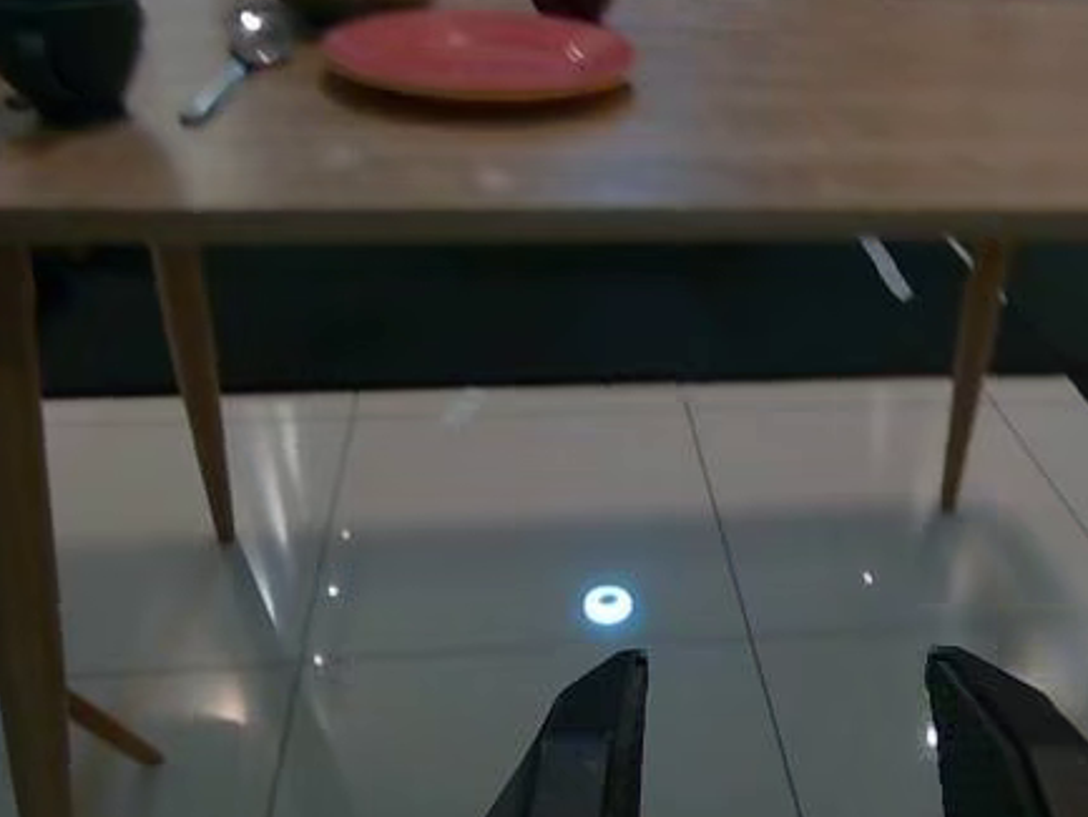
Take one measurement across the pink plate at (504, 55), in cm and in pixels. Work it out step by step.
Actual span ≈ 20.8 cm
Endpoints: (325, 55), (631, 55)
Span in the image = 631 - 325 = 306 px
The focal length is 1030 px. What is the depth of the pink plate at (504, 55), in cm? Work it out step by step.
Distance from the camera = focal length · actual span / span in the image = 1030 · 20.8 / 306 = 70.0 cm
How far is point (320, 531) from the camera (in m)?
1.404
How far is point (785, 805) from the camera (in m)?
1.095
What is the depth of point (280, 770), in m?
1.090
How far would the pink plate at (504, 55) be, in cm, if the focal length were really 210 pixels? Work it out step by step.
Distance from the camera = focal length · actual span / span in the image = 210 · 20.8 / 306 = 14.3 cm
